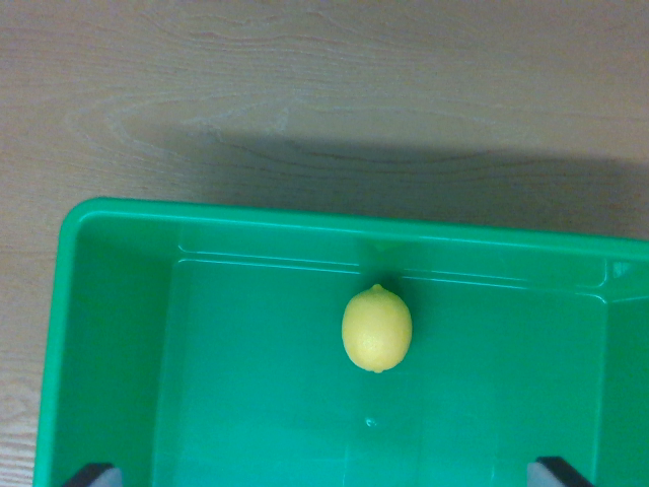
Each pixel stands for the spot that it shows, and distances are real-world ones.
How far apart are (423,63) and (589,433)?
31.8 centimetres

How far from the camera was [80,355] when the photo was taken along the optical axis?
0.398m

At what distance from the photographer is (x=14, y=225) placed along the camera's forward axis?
20.56 inches

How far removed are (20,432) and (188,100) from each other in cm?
30.6

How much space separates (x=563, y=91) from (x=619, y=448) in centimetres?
27.3

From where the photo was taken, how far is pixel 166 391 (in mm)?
503

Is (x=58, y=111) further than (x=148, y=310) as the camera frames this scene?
Yes

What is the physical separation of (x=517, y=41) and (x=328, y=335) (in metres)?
0.279

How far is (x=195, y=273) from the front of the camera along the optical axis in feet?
1.655

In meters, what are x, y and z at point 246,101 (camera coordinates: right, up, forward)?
(-0.068, 0.122, 0.511)

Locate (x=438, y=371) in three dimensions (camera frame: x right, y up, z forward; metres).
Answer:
(0.087, -0.096, 0.490)

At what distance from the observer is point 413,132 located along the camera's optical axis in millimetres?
499

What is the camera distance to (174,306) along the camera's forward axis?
50.4 centimetres

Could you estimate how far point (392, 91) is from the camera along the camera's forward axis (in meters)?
0.501

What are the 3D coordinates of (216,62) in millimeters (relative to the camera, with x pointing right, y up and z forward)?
(-93, 155, 514)

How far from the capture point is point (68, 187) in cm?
52.1

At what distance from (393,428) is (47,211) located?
33.6 centimetres

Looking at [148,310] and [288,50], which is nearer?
[148,310]

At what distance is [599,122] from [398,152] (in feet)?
0.520

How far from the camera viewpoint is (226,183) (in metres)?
0.511
